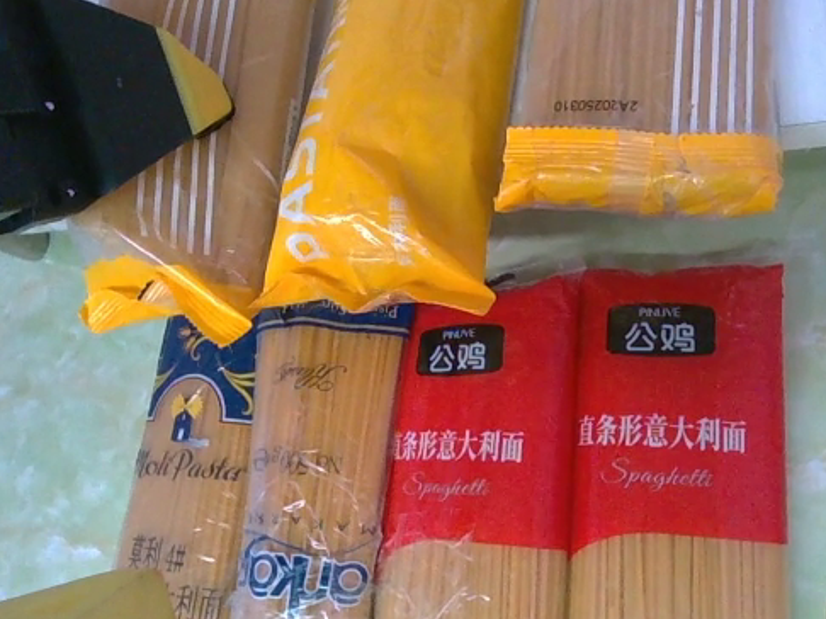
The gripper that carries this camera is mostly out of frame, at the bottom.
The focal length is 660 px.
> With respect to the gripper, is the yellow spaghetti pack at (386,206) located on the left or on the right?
left
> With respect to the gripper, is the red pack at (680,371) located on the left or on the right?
right
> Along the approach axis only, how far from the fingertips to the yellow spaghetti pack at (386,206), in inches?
5.3
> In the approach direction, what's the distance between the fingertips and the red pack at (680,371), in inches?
5.8
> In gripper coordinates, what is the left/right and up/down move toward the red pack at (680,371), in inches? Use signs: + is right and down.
(2.7, 1.7)
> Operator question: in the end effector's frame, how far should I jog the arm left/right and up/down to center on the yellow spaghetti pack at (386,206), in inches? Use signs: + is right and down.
(-1.3, -0.9)
